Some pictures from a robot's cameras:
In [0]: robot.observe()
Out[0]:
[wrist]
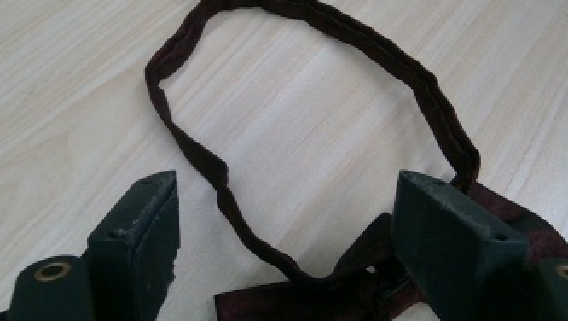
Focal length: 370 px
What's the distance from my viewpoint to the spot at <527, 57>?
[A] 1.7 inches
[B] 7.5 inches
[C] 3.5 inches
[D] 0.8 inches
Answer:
B
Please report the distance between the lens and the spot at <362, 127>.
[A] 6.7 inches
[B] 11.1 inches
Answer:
A
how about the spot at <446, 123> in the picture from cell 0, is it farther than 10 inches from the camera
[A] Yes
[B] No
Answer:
B
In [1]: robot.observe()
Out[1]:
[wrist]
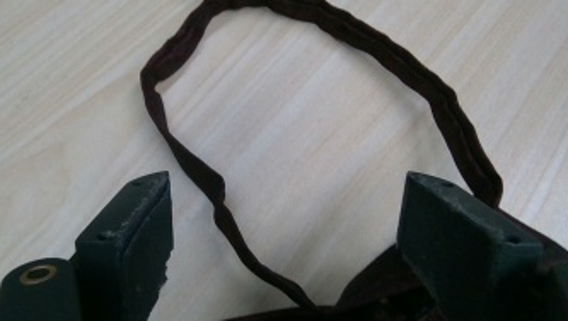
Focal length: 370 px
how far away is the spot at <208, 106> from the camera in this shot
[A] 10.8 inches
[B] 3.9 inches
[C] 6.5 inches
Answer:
C
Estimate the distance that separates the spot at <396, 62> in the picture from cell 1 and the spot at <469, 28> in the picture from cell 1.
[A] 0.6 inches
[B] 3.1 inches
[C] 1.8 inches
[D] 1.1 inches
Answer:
C
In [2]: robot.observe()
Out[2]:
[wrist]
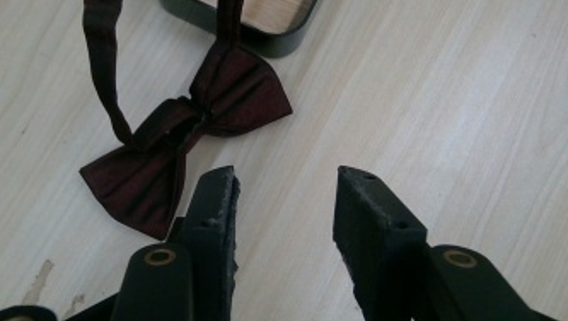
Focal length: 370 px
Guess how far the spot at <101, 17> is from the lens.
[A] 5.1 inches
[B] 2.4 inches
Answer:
A
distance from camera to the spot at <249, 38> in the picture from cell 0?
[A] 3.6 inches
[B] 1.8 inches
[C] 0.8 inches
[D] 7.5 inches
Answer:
D
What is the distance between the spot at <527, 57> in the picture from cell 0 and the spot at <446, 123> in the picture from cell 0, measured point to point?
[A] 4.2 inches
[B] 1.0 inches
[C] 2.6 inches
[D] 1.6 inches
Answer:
C
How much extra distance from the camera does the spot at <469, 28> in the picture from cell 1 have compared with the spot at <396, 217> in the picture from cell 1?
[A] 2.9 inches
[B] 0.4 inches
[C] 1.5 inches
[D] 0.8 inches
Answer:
C
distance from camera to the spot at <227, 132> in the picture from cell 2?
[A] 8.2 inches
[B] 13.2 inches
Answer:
A
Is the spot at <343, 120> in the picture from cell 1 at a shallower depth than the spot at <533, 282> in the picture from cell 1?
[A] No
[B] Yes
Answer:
A
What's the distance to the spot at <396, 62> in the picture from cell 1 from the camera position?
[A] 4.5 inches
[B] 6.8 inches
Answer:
B
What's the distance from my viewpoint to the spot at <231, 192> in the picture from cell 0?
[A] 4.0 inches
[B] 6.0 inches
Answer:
B
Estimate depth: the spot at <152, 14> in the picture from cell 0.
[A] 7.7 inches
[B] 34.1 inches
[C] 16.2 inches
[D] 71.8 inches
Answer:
A
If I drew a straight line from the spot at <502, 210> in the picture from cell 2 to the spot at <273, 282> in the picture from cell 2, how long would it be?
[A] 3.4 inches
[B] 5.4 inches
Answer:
B
